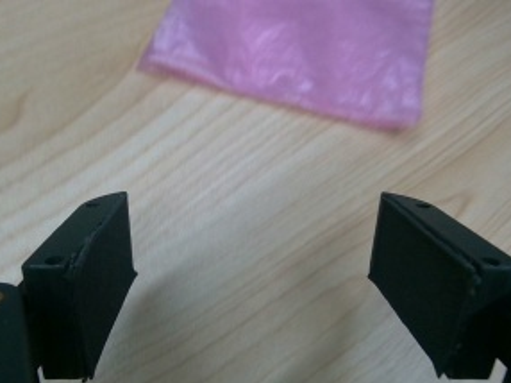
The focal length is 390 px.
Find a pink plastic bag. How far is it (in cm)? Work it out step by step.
Pixel: (309, 49)
Edges: (140, 65), (424, 65)
Apparent size = 424 - 140 = 284 px
Physical size: about 12.0 cm
Depth = focal length * physical size / apparent size = 390 * 12.0 / 284 = 16.5 cm
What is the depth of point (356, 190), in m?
0.13
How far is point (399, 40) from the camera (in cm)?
17.0
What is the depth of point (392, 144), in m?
0.14
